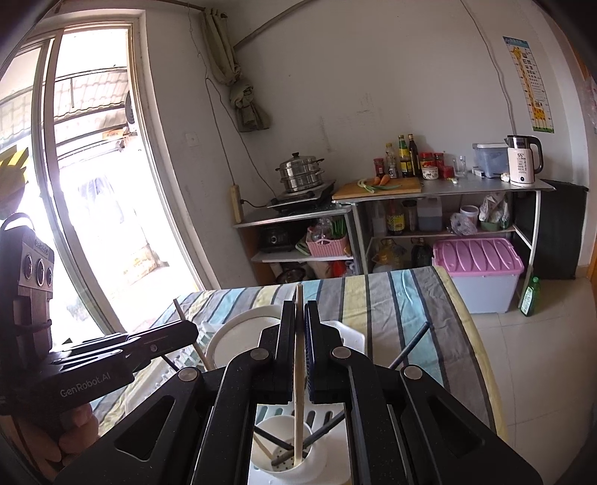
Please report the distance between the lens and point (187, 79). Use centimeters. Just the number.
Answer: 97.6
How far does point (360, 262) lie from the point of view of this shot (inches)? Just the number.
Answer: 47.2
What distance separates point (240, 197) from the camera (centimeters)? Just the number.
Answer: 135.1
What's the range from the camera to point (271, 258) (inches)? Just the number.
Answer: 56.5
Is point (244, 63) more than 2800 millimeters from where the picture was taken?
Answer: no
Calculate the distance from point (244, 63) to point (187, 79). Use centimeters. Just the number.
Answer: 54.1
